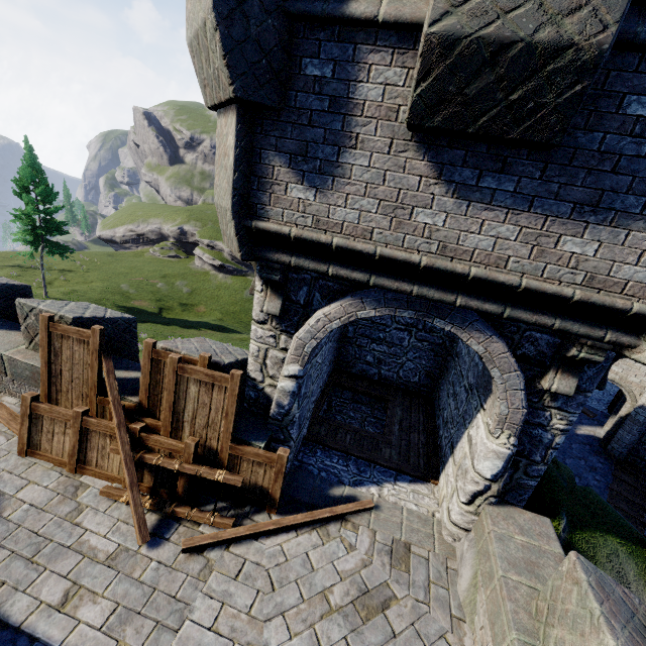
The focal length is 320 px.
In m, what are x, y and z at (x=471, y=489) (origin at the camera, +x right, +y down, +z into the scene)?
(2.23, 2.49, 4.85)

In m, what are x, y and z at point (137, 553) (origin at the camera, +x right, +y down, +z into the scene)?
(-2.54, 3.16, 4.42)

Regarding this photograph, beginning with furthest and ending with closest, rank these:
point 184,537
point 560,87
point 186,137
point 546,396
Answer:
point 186,137 → point 184,537 → point 546,396 → point 560,87

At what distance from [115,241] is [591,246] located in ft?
249

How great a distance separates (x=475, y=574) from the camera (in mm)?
4520

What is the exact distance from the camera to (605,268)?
129 inches

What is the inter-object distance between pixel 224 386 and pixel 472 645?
4.72 m

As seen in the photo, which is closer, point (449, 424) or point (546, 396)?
point (546, 396)

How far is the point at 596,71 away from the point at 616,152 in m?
0.84

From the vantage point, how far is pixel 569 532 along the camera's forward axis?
17.4ft

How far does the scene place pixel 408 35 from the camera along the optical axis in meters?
3.05

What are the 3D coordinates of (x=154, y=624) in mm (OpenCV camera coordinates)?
(-1970, 3533, 3787)

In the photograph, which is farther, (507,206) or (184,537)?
(184,537)

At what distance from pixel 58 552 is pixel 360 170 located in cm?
617

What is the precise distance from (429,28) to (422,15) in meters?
0.51

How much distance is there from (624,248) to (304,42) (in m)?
3.80

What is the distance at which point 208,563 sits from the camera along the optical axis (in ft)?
14.6

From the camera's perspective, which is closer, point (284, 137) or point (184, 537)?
point (284, 137)

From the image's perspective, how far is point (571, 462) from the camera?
1370cm

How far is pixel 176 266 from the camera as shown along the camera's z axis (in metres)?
54.1

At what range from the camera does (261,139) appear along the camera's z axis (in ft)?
12.2

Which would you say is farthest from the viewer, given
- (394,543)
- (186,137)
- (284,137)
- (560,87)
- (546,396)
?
(186,137)

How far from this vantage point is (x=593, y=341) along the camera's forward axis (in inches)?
143
